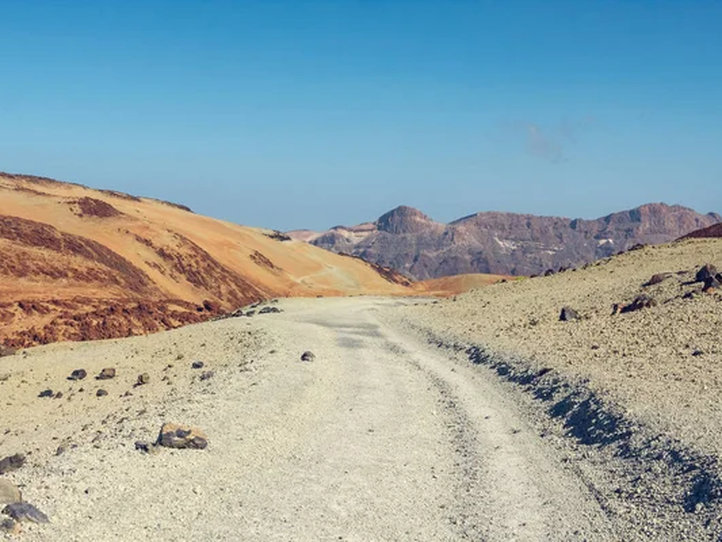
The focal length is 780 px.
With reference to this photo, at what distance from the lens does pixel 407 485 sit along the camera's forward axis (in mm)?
11966

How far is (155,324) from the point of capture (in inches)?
1389

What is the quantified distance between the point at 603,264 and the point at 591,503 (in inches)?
1294

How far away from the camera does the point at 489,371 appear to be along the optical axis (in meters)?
21.7

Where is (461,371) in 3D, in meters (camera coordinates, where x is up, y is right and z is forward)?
(-2.85, 2.83, 22.10)

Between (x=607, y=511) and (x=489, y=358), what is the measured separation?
12.4 metres

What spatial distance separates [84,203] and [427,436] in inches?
2127

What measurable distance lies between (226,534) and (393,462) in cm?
412

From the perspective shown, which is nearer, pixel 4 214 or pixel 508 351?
pixel 508 351

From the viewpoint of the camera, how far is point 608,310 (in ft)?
91.2

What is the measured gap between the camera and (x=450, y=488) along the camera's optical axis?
1190cm

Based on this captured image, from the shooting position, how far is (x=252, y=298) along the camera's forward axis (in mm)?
60568

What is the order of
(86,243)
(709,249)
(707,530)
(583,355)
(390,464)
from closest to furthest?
(707,530)
(390,464)
(583,355)
(709,249)
(86,243)

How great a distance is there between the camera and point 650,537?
973cm

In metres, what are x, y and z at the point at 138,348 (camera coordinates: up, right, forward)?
(-2.57, -7.34, 25.92)

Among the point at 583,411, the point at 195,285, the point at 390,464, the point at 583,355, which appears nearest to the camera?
the point at 390,464

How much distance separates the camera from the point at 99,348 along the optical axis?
2679 cm

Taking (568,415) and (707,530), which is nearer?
(707,530)

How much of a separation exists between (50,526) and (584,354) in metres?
15.2

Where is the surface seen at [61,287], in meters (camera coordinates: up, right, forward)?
(-0.78, -13.77, 36.12)

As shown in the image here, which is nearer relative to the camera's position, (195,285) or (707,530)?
(707,530)

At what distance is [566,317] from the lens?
2795cm

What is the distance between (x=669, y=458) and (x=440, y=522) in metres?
3.81
